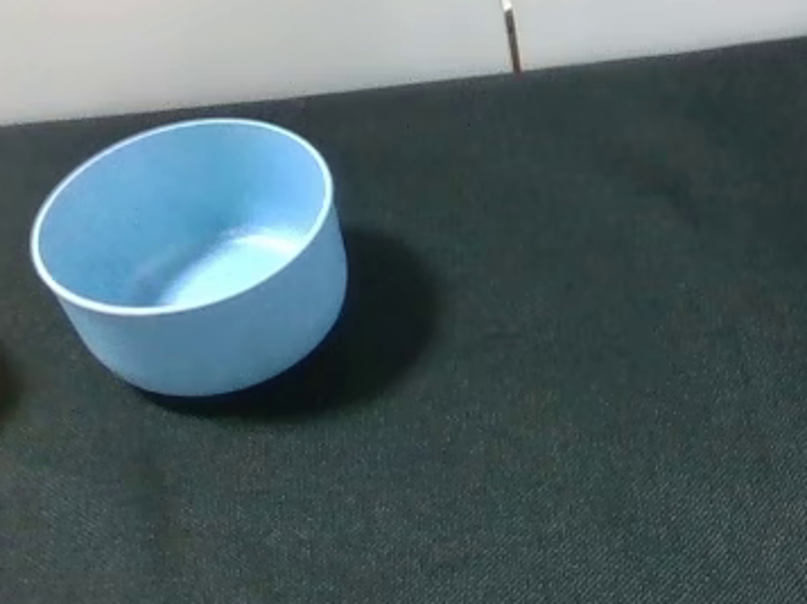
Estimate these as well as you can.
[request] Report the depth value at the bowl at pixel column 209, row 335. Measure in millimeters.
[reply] 478
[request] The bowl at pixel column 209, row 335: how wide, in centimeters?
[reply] 9.9
